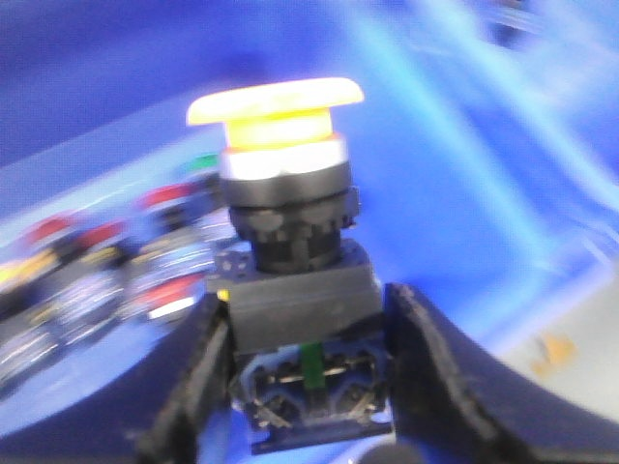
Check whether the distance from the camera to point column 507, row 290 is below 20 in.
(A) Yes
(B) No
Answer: A
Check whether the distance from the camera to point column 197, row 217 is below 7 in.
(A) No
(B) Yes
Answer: A
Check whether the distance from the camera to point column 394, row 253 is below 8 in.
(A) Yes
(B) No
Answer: B
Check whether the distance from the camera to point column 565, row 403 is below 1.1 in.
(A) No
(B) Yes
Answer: A
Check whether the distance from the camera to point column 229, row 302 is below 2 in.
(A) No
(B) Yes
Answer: A
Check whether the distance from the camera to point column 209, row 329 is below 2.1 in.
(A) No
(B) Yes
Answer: A
